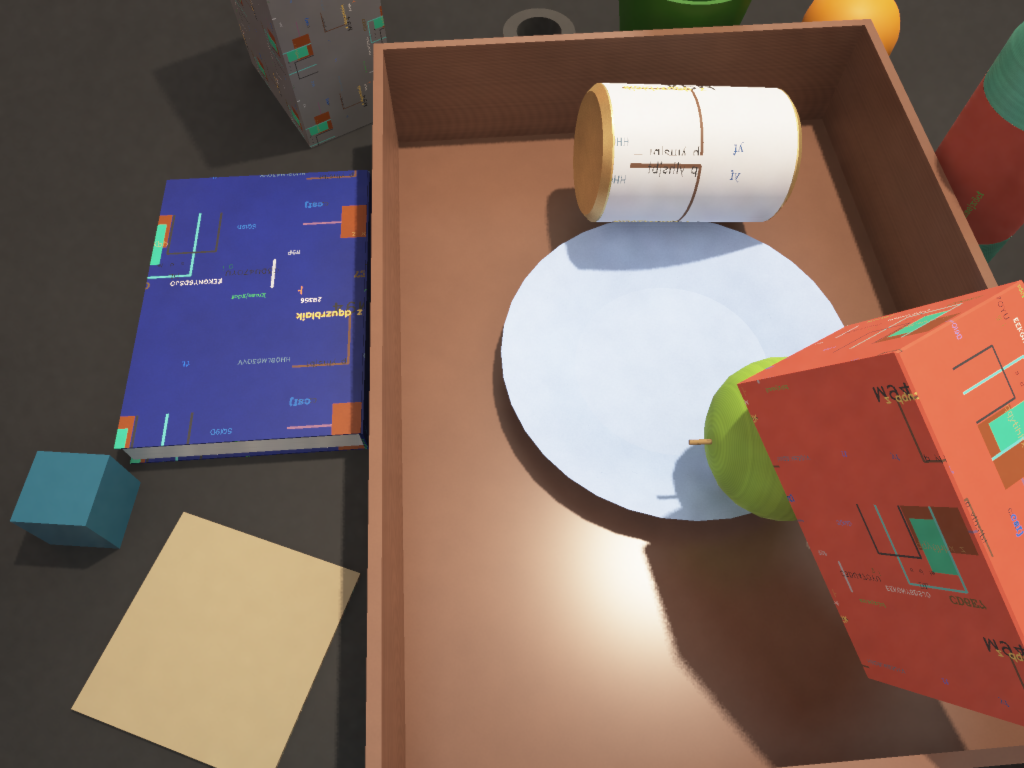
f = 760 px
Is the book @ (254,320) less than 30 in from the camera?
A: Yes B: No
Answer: A: Yes
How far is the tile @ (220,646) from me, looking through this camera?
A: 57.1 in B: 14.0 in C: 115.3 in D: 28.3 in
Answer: B: 14.0 in
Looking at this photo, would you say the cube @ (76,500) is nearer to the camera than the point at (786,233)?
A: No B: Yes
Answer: B: Yes
